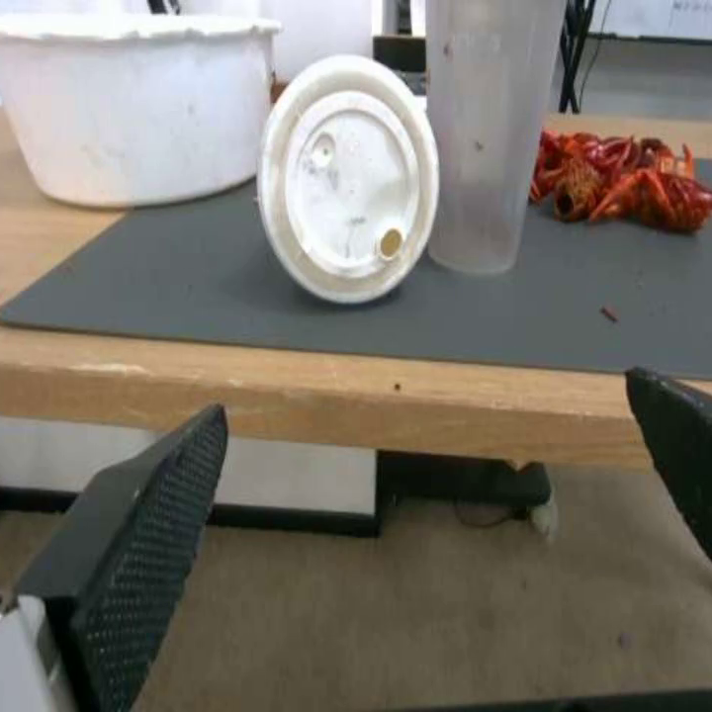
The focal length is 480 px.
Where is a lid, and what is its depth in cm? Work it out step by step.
Position in the image: (349, 169)
Edges: (258, 178), (437, 178)
Size in the image = 437 − 258 = 179 px
True size ≈ 8.6 cm
Distance = focal length × true size ÷ size in the image = 480 × 8.6 ÷ 179 = 23.1 cm
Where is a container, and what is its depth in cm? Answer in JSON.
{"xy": [490, 47], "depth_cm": 23.2}
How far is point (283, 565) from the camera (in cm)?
108.9
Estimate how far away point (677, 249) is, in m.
0.33
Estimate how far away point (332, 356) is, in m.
0.22
